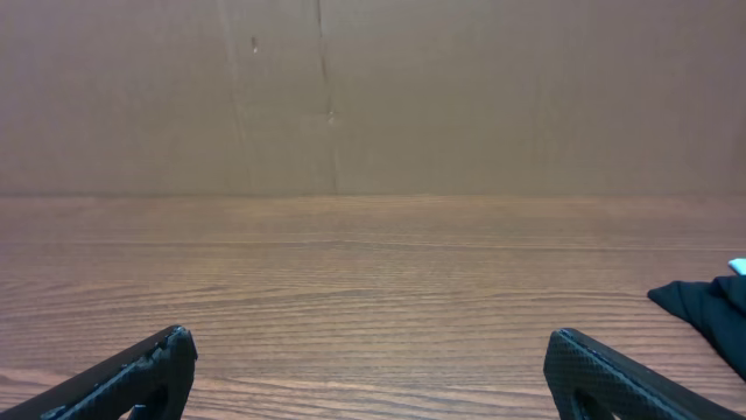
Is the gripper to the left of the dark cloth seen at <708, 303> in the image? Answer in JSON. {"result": true}
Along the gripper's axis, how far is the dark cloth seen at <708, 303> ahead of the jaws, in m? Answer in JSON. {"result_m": 0.201}
